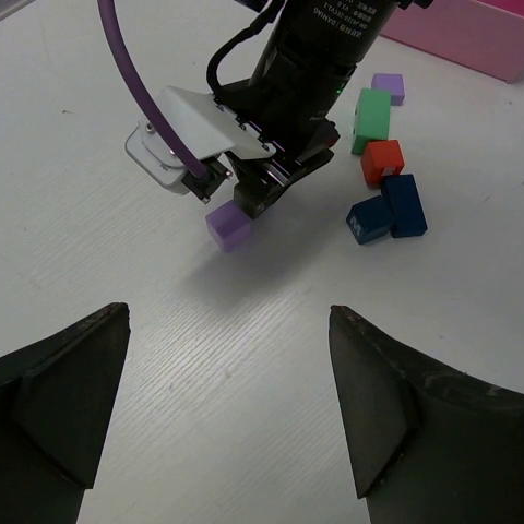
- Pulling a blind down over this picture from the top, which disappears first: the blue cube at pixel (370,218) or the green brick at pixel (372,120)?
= the green brick
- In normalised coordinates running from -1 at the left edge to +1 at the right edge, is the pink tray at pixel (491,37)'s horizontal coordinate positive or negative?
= positive
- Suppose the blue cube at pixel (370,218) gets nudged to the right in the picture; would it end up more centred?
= no
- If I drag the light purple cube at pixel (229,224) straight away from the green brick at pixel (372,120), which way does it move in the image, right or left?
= left
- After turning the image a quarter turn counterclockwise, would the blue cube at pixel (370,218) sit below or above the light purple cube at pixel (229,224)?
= above
